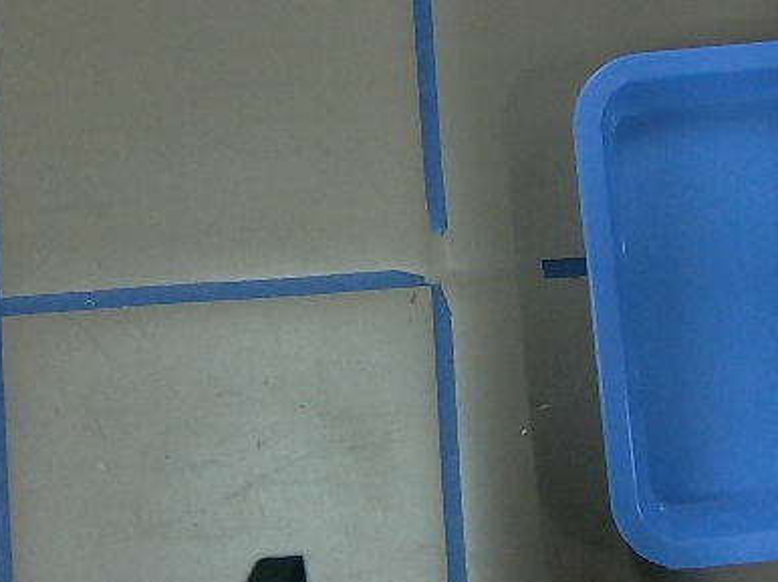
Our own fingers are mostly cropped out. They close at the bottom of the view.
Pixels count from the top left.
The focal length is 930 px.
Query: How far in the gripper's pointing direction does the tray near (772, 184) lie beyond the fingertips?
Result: 36.1 cm.
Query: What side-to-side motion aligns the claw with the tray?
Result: 12.1 cm to the right.
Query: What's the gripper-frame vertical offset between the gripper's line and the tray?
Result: 4.2 cm up.
